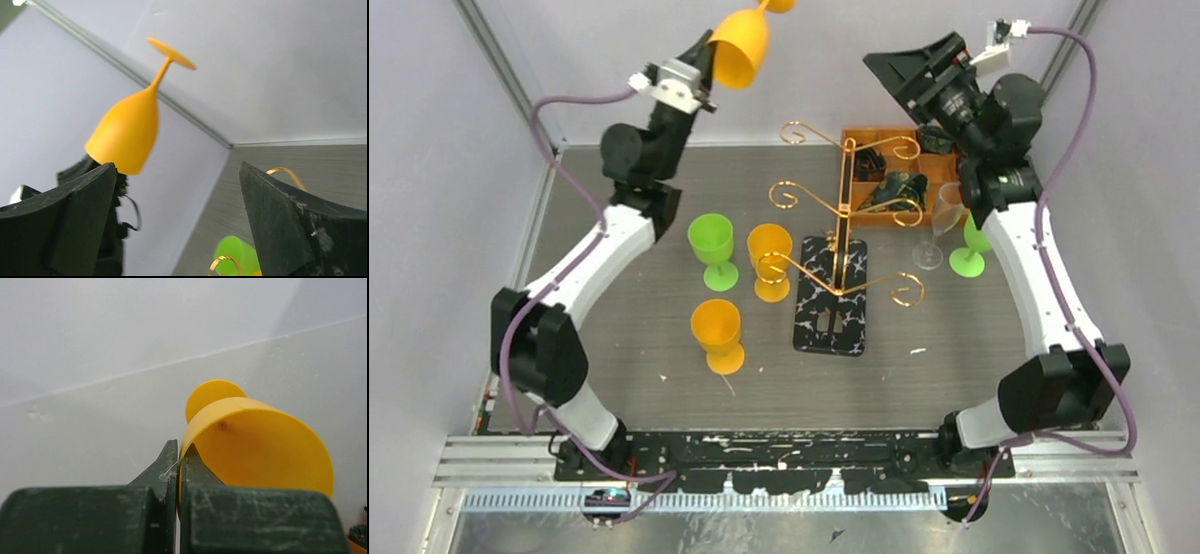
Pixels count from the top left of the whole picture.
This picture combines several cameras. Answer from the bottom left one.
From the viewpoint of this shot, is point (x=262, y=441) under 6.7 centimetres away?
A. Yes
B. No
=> B.
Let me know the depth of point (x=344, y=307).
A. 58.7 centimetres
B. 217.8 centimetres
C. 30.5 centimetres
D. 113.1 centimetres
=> A.
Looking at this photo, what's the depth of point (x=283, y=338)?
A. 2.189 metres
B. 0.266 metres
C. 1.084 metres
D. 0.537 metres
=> D.
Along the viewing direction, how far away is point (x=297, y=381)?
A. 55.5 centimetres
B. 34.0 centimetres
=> A.
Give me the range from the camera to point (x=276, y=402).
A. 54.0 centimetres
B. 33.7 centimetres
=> A.
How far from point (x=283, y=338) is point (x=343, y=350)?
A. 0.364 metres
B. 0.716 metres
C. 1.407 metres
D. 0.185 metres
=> D.
